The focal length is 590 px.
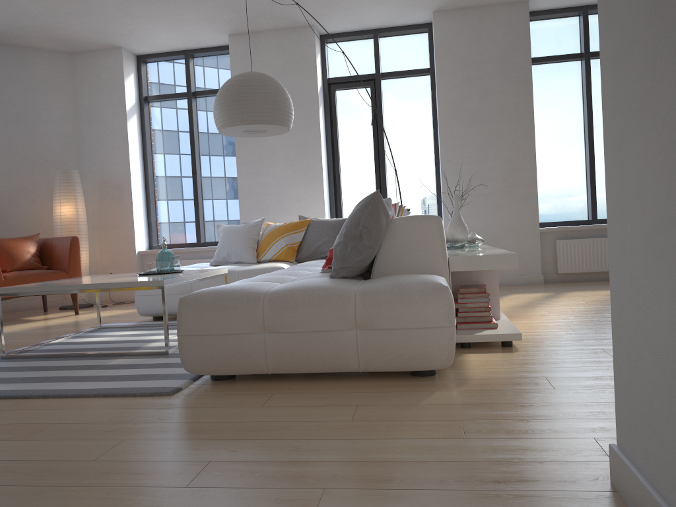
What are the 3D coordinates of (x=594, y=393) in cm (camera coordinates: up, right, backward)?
(-52, 96, -218)

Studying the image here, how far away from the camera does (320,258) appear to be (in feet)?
17.7

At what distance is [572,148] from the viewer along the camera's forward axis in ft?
21.6

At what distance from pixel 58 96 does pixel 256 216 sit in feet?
9.03

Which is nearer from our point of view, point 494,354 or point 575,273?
point 494,354

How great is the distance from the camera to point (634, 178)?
1206 millimetres

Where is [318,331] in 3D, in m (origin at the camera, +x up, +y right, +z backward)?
(-0.34, -0.08, -2.55)

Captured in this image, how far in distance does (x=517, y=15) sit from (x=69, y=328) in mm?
5355

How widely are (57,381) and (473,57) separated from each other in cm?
519

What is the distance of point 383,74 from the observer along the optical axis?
6.81 metres

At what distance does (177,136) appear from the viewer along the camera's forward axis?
23.9 feet

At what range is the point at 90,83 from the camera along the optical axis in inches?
273

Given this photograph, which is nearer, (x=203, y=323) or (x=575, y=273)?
(x=203, y=323)

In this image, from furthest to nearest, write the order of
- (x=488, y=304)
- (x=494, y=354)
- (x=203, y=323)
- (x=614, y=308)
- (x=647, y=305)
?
(x=488, y=304) → (x=494, y=354) → (x=203, y=323) → (x=614, y=308) → (x=647, y=305)

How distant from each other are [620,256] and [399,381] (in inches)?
53.9

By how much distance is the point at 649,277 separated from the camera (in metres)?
1.16

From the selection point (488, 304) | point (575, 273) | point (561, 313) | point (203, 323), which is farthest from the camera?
point (575, 273)

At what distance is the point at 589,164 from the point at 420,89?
2.07 meters

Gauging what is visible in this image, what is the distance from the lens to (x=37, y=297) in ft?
22.1

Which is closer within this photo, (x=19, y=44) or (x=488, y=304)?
(x=488, y=304)

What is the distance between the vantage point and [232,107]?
4124 mm

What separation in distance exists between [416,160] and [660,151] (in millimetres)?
5873

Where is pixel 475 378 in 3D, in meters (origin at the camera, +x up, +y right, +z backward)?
(-0.54, 0.59, -2.50)
